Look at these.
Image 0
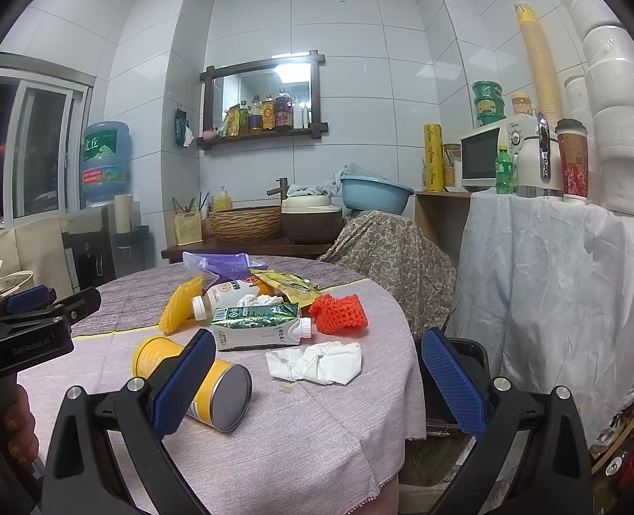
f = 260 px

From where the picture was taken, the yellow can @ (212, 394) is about 16.9 cm away.
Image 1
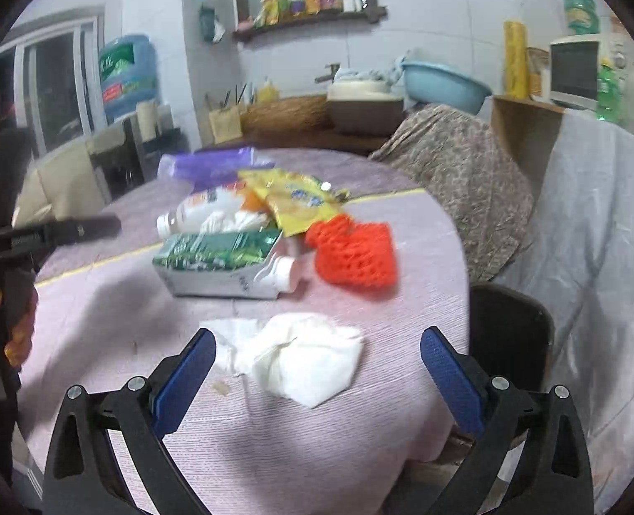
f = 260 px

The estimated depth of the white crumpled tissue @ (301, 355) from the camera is 15.3 cm.
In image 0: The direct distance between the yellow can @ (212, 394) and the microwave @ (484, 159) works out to 104.0 cm.
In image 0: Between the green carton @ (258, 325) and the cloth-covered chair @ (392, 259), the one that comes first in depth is the green carton.
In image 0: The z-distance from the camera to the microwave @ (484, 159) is 76.0 cm.
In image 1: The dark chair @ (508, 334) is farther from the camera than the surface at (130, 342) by 21.5 cm.
